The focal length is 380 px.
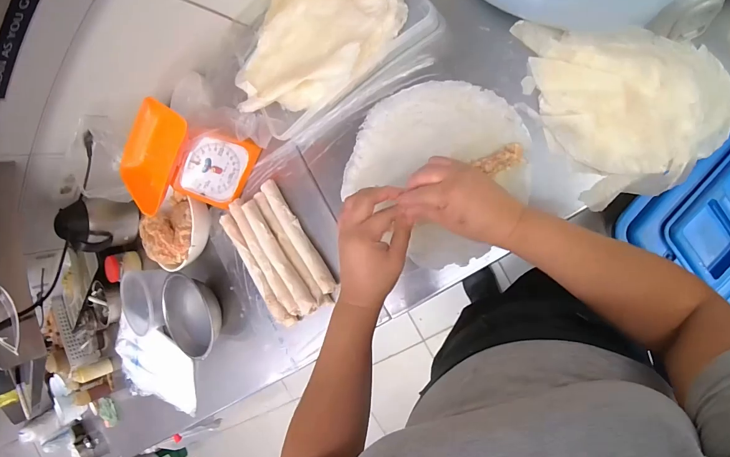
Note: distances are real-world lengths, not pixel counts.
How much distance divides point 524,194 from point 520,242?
0.12 metres

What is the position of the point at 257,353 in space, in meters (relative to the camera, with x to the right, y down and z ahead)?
(-0.204, 0.225, 0.664)

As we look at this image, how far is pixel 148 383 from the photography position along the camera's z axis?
83.3 centimetres

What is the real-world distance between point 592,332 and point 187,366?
81.2 centimetres

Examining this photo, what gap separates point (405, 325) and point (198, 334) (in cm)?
95.5

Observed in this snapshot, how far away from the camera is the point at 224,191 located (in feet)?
2.09

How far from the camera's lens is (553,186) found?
1.401 feet

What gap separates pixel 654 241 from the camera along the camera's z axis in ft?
1.85

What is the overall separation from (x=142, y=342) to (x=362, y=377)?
0.71m

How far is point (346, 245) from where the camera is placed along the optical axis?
16.11 inches

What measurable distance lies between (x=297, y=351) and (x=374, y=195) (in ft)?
1.12

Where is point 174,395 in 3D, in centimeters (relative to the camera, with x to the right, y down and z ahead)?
(-49.5, 39.7, 81.2)

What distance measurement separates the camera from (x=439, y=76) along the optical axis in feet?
1.59

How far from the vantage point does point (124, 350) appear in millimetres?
845

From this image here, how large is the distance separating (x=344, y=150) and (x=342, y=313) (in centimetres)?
25.2

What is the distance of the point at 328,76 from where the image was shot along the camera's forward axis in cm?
50.3

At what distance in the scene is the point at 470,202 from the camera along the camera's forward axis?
36.0 cm

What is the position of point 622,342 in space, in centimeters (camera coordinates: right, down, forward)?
(24.2, 10.3, 29.0)
